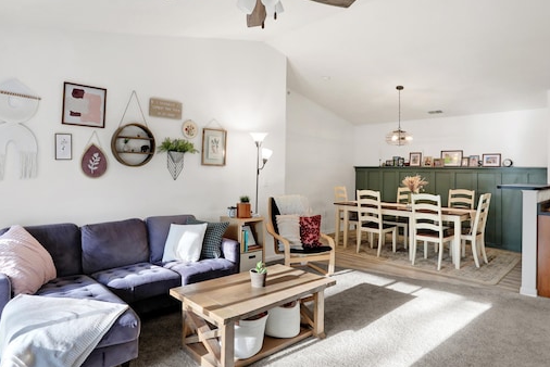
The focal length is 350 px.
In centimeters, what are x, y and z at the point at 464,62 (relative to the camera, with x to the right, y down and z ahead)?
(240, -155, 449)

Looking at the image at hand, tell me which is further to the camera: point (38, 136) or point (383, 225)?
point (383, 225)

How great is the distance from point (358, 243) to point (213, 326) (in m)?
3.41

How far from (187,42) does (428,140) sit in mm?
4901

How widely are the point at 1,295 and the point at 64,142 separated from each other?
149 cm

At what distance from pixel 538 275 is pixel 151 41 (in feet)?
15.6

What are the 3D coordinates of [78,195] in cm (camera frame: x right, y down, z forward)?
(-187, 12, 322)

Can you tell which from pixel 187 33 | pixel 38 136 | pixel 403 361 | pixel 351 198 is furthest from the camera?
pixel 351 198

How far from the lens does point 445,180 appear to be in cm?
639

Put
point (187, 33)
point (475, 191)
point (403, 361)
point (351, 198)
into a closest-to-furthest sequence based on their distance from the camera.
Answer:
1. point (403, 361)
2. point (187, 33)
3. point (475, 191)
4. point (351, 198)

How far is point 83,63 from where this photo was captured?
3184 millimetres

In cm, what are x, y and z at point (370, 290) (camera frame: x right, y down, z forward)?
(101, 114, 382)

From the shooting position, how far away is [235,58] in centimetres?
444

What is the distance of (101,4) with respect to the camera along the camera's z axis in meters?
2.68

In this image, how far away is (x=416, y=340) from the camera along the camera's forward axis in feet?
8.97

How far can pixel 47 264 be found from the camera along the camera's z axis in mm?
2617

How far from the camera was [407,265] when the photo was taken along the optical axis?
4.84 m

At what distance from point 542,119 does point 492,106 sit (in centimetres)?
71

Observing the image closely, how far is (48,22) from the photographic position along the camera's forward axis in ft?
9.27

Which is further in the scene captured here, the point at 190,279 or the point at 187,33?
the point at 187,33

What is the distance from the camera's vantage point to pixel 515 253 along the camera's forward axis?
5.64m

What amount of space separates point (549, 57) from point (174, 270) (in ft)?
15.6

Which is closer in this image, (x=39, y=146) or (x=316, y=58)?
(x=39, y=146)
